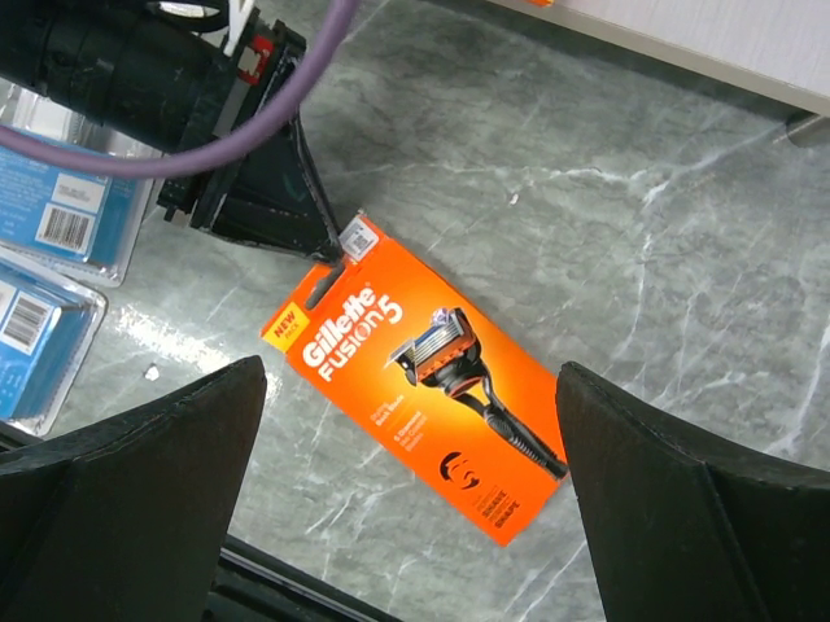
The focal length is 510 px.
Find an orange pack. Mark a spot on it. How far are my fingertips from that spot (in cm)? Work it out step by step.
Where the fingertips would meet: pixel (406, 371), depth ≈ 14.9 cm
Orange pack: pixel (391, 344), depth ≈ 31.0 cm
Ahead = object depth - fingertip depth = 31.0 - 14.9 = 16.1 cm
Right of the fingertips ≈ -1.5 cm
Down from the fingertips ≈ 0.3 cm
Distance = √(ahead² + right² + down²) = √(16.1² + (-1.5)² + 0.3²) = 16.2 cm
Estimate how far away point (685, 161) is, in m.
0.33
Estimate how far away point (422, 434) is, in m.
0.31
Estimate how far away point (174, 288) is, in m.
0.34
